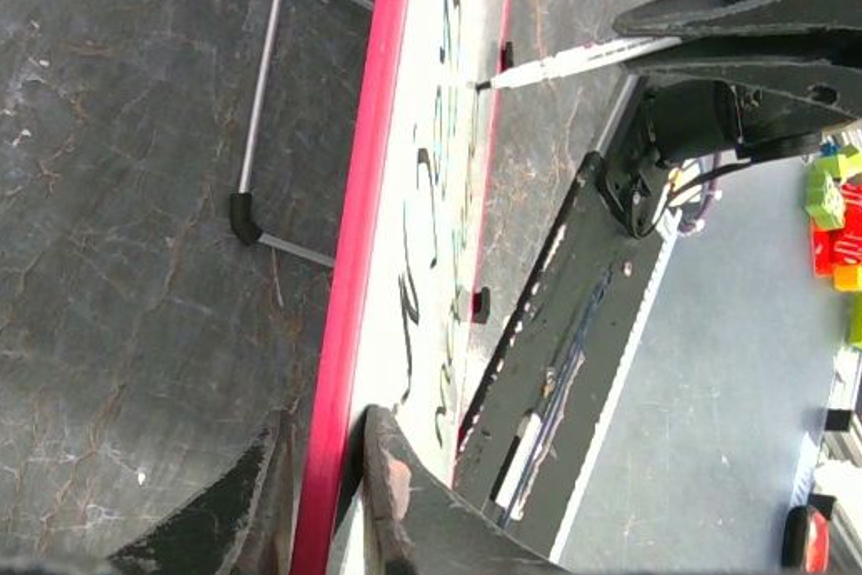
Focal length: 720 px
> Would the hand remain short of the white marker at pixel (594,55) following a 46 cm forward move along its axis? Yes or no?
No.
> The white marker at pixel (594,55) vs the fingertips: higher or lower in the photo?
Higher.
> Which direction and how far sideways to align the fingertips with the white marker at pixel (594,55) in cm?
Right 11.1 cm.
